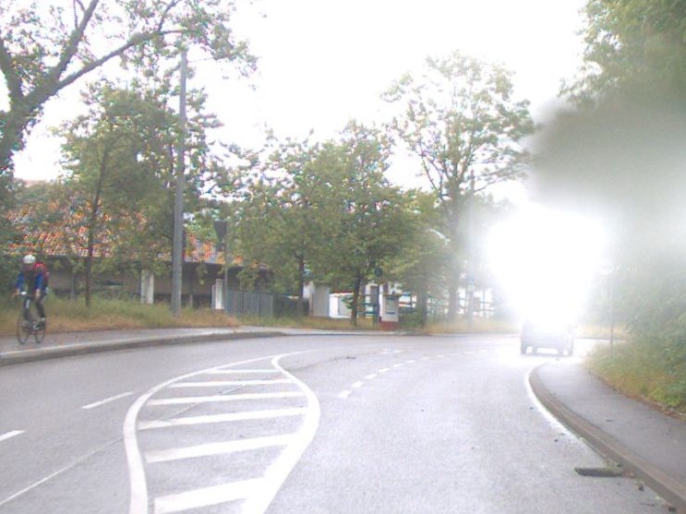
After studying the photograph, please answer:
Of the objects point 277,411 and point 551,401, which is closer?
point 277,411

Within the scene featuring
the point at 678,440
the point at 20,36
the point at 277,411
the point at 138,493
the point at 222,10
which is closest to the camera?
the point at 138,493

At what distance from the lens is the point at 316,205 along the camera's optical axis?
64574mm

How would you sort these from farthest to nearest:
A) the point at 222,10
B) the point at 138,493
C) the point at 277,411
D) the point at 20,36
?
the point at 222,10 → the point at 20,36 → the point at 277,411 → the point at 138,493

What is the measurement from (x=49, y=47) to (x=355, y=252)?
25.1m

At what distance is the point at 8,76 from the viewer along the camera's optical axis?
1620 inches

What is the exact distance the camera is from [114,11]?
46282 mm

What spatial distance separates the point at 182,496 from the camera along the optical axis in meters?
11.2

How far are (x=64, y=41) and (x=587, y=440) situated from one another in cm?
2740

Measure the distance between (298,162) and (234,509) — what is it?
5450 centimetres

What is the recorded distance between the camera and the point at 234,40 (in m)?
43.8

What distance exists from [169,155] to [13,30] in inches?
226

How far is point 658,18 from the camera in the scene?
17634 millimetres

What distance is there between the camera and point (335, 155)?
63418mm

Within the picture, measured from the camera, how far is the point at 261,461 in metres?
13.6

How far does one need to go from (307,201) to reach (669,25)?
4624 centimetres

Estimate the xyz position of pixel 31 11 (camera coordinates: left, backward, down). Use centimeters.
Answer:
(913, -4516, -689)

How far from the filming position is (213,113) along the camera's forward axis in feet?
176

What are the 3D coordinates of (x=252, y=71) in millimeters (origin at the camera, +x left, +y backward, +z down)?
(2681, -45332, -5316)

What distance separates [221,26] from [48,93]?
17.9 feet

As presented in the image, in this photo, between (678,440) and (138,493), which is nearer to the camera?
(138,493)

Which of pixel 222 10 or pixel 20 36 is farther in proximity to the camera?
pixel 222 10

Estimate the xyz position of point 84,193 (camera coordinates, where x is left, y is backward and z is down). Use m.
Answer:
(7.65, -45.27, -1.80)
